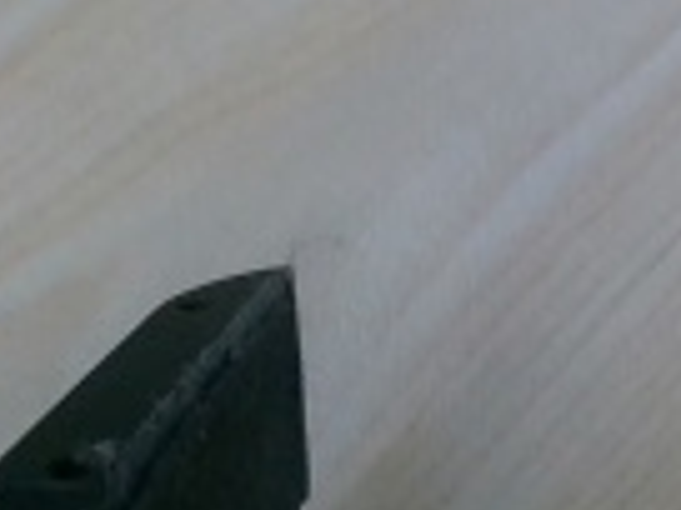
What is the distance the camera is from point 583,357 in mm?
124

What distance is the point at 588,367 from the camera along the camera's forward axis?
0.12 m

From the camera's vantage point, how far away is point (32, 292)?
0.456 ft

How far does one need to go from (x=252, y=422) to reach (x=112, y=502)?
0.02m

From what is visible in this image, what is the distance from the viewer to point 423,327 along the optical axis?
0.422 ft

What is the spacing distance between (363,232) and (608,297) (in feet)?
0.10

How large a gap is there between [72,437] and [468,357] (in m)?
0.06

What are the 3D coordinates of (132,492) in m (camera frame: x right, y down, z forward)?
(-0.012, 0.015, 0.071)

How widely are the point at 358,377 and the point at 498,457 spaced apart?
19 millimetres

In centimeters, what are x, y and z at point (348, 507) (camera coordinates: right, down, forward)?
(0.1, 2.8, 12.3)

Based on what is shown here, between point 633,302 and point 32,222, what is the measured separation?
73mm

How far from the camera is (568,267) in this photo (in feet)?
0.42

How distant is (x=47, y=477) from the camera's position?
0.231 ft

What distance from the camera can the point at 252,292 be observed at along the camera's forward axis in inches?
3.70

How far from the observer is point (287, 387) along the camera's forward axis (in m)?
0.10

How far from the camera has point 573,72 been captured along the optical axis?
0.451 feet

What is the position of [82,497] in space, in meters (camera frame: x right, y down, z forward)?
(-0.015, 0.014, 0.069)

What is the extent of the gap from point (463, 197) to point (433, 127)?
0.034 ft
